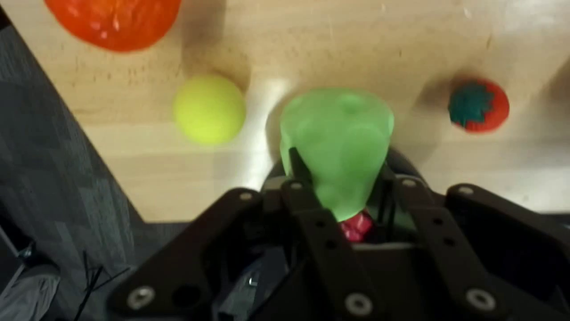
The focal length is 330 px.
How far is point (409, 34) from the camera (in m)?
0.251
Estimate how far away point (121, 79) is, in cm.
29.0
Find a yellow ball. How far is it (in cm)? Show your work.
Pixel: (208, 101)
Opposite edges: (173, 109), (245, 109)
Size in the image = 245 - 173 = 72 px
Real size: about 5.5 cm
Distance = focal length * real size / size in the image = 330 * 5.5 / 72 = 25.2 cm
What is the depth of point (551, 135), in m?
0.309
